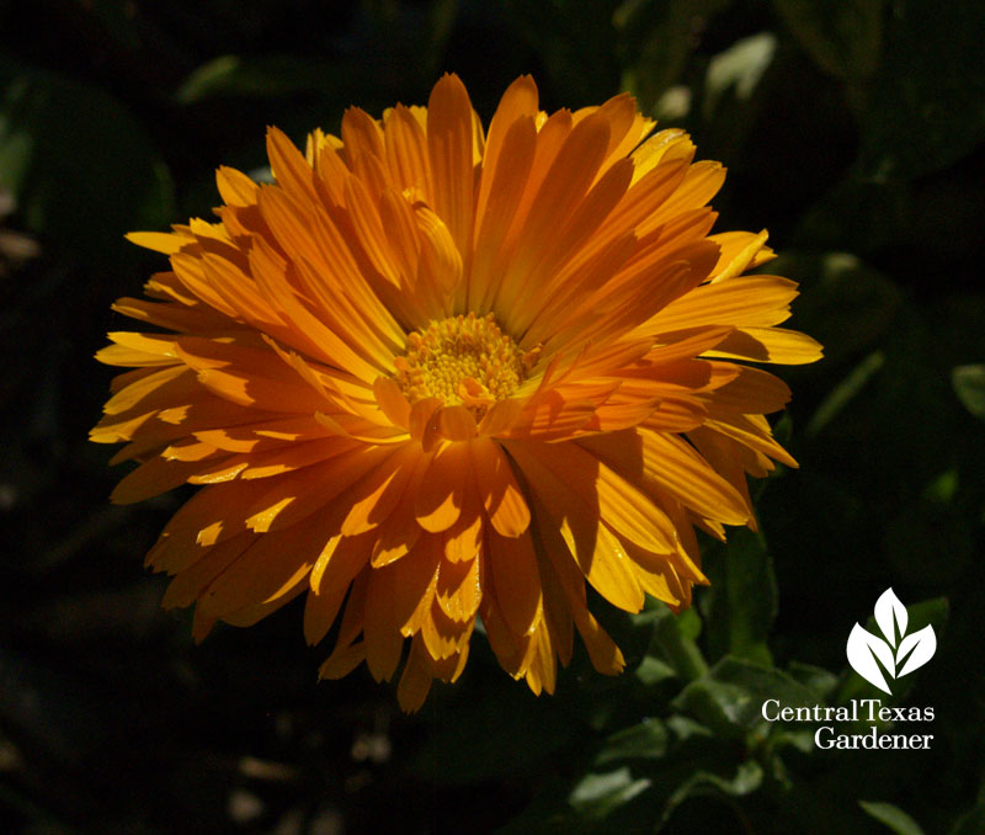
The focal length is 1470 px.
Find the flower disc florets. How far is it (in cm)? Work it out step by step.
Location: (462, 362)
Endpoints: (397, 365), (530, 359)
Size in pixels = √((530 − 397)² + (365 − 359)²) = 133 px
Actual size ≈ 1.5 cm
Distance from the camera = focal length × actual size ÷ size in pixels = 1470 × 1.5 ÷ 133 = 16.6 cm
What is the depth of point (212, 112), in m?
0.220
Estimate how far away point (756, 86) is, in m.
0.197
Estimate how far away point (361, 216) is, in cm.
15.0
